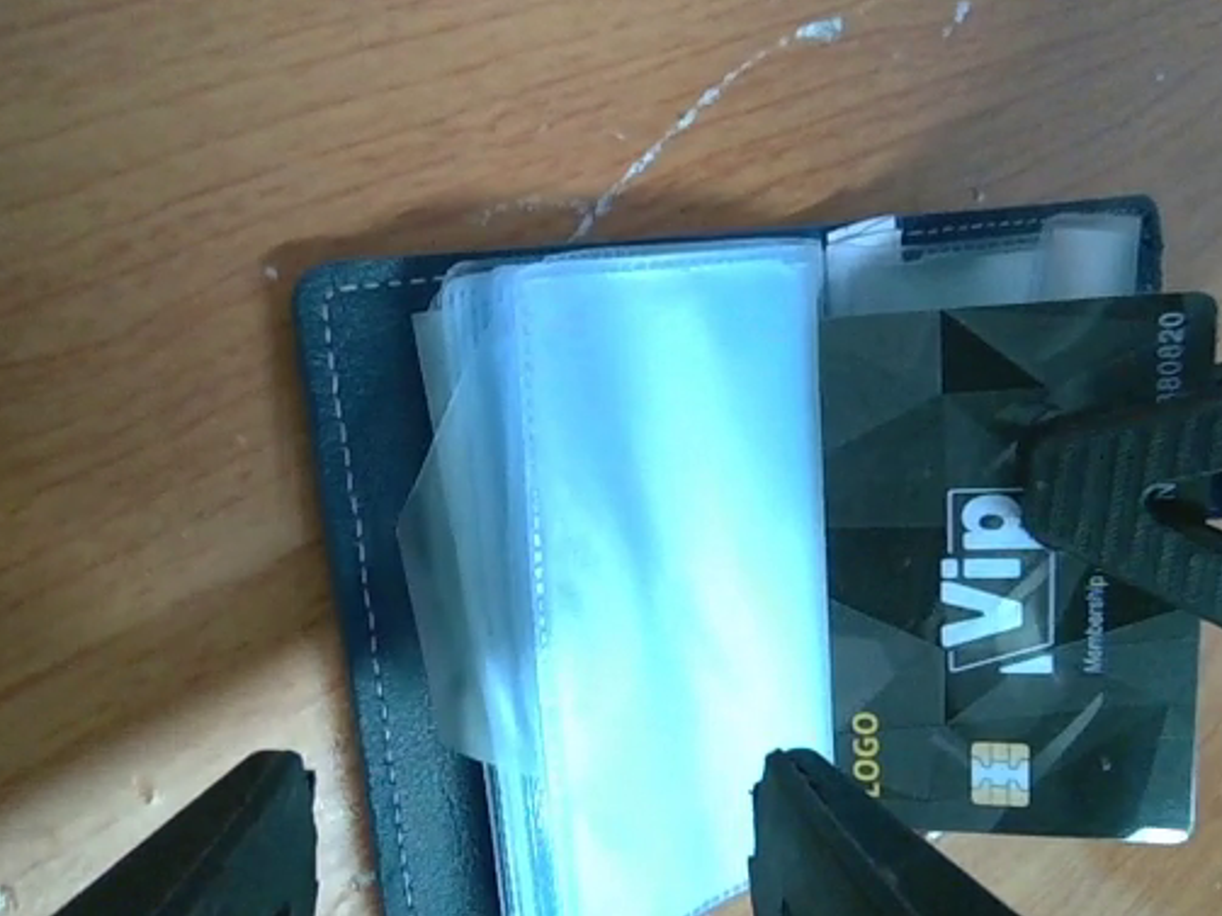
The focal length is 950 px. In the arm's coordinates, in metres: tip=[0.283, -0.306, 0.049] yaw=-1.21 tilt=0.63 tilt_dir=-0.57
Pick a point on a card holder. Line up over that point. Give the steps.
Card holder: at (370, 433)
Spot straight below the gripper: (401, 714)
Gap right in the image: about -0.004 m
Gap up in the image: about 0.037 m
Image right, in the arm's axes = (cos(yaw), sin(yaw)) = (cos(-1.21), sin(-1.21)) = (0.353, -0.936)
Image up, in the arm's axes = (-sin(yaw), cos(yaw)) = (0.936, 0.353)
Move = gap right * image right + gap up * image up = -0.004 * (0.353, -0.936) + 0.037 * (0.936, 0.353) = (0.033, 0.017) m
Goal = tip + move = (0.283, -0.306) + (0.033, 0.017) = (0.316, -0.289) m
Distance to move = sqrt(0.033^2 + 0.017^2) = 0.037 m
Lined up before the move (within 0.02 m)? 0.037 >= 0.02, so no
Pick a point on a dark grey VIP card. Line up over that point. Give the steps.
Dark grey VIP card: at (1014, 688)
Spot straight below the gripper: (401, 714)
Gap right in the image: about 0.094 m
Gap up in the image: about -0.004 m
Image right, in the arm's axes = (cos(yaw), sin(yaw)) = (cos(-1.21), sin(-1.21)) = (0.353, -0.936)
Image up, in the arm's axes = (-sin(yaw), cos(yaw)) = (0.936, 0.353)
Move = gap right * image right + gap up * image up = 0.094 * (0.353, -0.936) + (-0.004) * (0.936, 0.353) = (0.029, -0.089) m
Goal = tip + move = (0.283, -0.306) + (0.029, -0.089) = (0.312, -0.395) m
Distance to move = sqrt(0.029^2 + (-0.089)^2) = 0.094 m
Lined up before the move (within 0.02 m)? 0.094 >= 0.02, so no
